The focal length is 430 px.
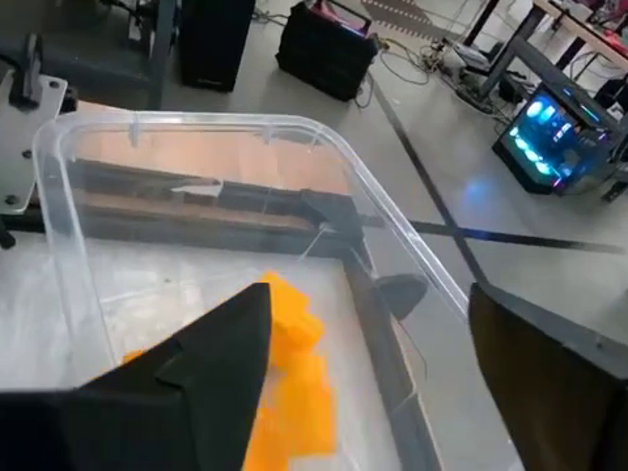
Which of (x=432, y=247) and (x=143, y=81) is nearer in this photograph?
(x=143, y=81)

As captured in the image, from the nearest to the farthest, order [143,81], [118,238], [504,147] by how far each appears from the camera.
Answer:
[118,238], [143,81], [504,147]

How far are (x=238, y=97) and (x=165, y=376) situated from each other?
2.353 meters

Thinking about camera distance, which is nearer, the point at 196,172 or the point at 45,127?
the point at 45,127

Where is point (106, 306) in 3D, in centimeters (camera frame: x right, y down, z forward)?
(-15.5, 5.4, 32.4)

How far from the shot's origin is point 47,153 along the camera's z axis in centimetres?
21.4

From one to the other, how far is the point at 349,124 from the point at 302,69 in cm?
49.5

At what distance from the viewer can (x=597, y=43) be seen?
271.7 cm

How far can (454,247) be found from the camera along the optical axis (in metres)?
2.009

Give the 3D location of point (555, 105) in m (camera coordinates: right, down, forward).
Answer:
(1.579, -0.851, 2.703)

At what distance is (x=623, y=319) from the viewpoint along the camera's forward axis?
2.106m

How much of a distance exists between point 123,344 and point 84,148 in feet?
0.479

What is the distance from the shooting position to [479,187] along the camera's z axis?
2.517 m

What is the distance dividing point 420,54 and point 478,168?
1.652 m

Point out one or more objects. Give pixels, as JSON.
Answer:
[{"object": "clear bin", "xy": [69, 236]}]

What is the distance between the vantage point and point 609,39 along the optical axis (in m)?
2.761

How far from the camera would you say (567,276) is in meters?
2.182

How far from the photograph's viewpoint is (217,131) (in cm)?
28.9
